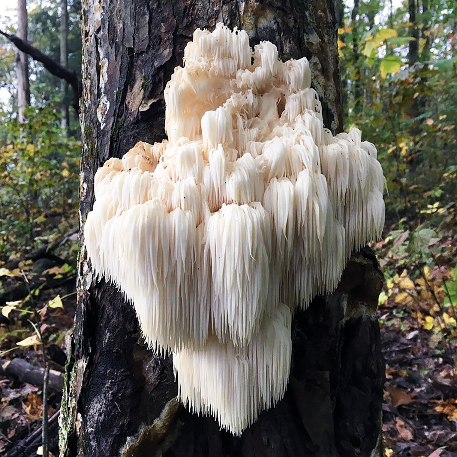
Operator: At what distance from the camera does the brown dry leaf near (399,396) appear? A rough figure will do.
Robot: Around 127 centimetres
